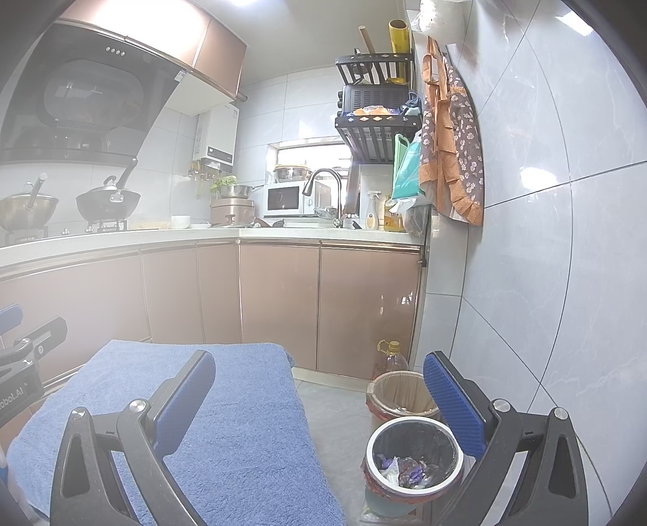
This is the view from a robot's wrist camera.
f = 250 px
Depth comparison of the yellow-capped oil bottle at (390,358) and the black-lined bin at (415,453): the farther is the yellow-capped oil bottle.
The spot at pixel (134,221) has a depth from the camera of 1029 mm.
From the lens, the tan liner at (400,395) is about 881 mm away.
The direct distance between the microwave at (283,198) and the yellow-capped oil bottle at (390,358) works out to 1272 mm.
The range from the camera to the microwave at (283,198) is 1684 mm.
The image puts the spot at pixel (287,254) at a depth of 1163 mm.
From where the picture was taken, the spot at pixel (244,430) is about 352 mm away.
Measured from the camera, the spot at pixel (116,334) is 596 mm away.
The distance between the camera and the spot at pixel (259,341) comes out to 1305 mm.
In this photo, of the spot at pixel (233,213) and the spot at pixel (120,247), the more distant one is the spot at pixel (233,213).
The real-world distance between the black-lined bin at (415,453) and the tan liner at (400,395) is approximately 332 mm.
